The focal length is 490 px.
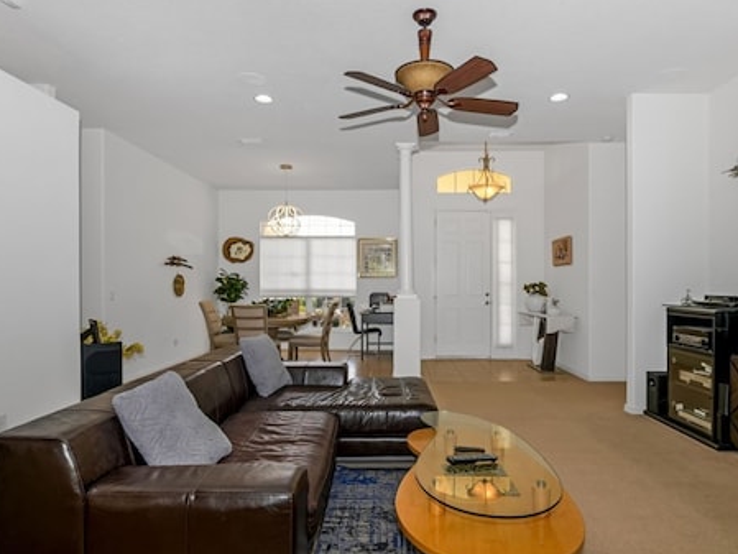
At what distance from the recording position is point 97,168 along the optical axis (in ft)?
18.1

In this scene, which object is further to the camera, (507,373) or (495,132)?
(507,373)

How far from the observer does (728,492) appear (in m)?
2.78

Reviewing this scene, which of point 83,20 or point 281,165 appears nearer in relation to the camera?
point 83,20

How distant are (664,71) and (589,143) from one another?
6.71 ft

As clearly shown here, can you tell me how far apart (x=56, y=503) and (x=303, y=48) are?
3.11 meters

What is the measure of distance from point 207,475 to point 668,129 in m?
4.76

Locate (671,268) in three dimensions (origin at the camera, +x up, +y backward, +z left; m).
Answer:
(0.07, -4.44, -2.80)

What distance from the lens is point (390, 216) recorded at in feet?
29.4

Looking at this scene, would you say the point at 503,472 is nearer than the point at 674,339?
Yes

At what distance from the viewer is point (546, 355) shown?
21.0 ft

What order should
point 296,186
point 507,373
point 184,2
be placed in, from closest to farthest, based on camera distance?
point 184,2
point 507,373
point 296,186

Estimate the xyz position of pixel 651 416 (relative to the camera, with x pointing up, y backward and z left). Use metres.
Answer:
(-1.25, -4.27, -2.53)

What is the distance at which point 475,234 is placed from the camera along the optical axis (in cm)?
743

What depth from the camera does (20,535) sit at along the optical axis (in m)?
1.57

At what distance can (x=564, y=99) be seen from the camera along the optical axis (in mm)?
4458

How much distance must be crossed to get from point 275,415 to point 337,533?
0.87 meters

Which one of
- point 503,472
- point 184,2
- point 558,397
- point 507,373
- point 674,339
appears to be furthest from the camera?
point 507,373

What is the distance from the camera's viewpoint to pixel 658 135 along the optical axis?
4442mm

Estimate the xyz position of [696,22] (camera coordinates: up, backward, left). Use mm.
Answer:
(1644, -3139, -2118)

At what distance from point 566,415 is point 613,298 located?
2.19 metres

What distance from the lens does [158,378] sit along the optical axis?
2247mm

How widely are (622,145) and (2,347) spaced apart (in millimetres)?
6358
